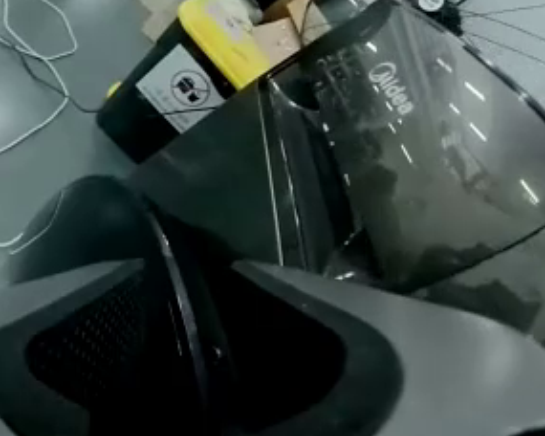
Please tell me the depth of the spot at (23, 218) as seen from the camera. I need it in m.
It's 0.584 metres away.
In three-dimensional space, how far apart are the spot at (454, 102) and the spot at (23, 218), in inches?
approx 33.5 inches
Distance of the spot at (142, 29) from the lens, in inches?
Estimated at 49.5 inches.
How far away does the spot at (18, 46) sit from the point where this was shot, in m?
Depth: 0.601 metres.
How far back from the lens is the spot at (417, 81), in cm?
It's 15.0 centimetres away.
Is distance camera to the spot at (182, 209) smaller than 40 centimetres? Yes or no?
Yes.
